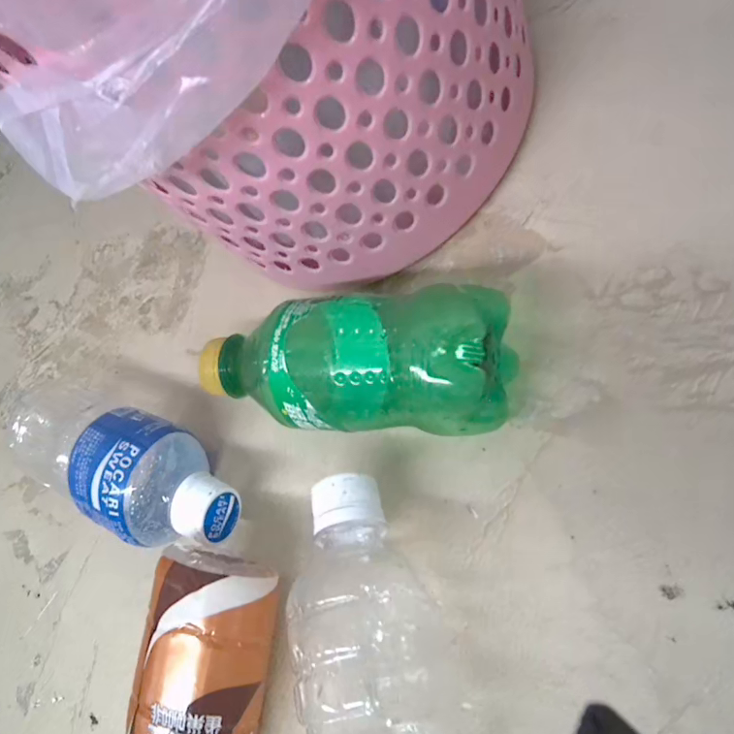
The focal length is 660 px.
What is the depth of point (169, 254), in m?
0.47
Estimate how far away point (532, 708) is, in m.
0.25
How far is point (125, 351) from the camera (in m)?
0.46
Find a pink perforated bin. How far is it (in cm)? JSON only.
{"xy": [364, 151], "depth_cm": 27.3}
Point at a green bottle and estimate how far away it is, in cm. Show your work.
Position in the image: (357, 361)
Edge pixels: (358, 296), (358, 430)
Span in the image = 430 - 296 = 134 px
Actual span: about 5.6 cm
Distance = focal length * actual span / span in the image = 660 * 5.6 / 134 = 27.6 cm
